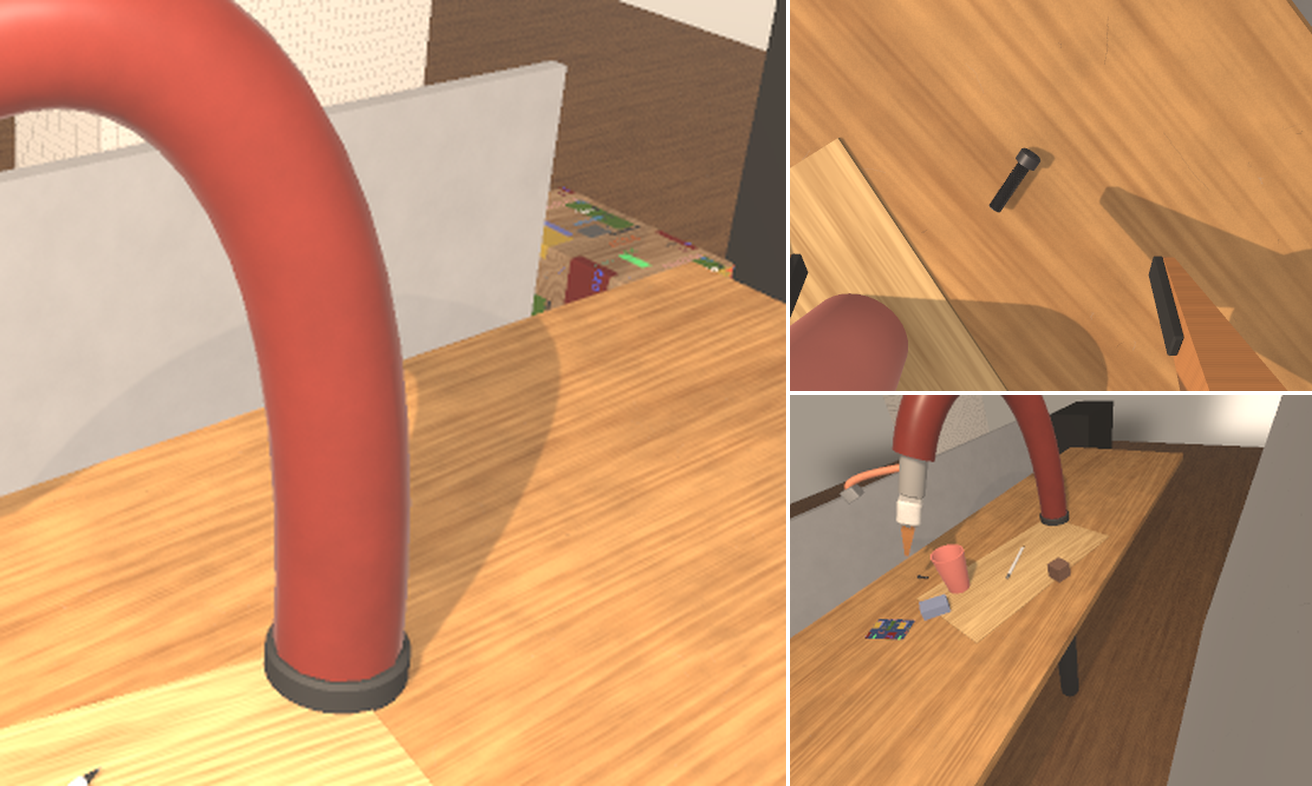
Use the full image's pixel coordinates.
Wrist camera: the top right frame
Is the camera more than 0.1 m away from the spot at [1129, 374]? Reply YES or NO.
YES

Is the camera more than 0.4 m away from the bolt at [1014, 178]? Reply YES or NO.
NO

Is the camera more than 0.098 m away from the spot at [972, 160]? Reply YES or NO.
YES

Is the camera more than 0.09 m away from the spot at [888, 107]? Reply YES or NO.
YES

